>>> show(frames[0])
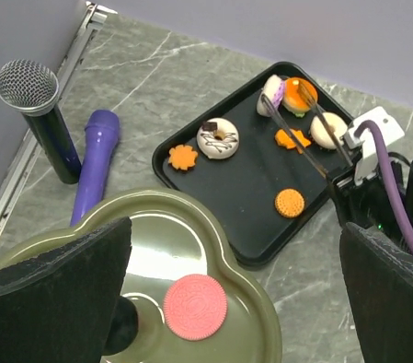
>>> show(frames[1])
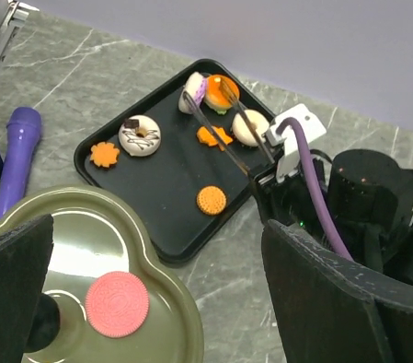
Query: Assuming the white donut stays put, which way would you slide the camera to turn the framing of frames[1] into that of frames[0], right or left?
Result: left
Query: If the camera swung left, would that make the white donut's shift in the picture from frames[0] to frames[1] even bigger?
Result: no
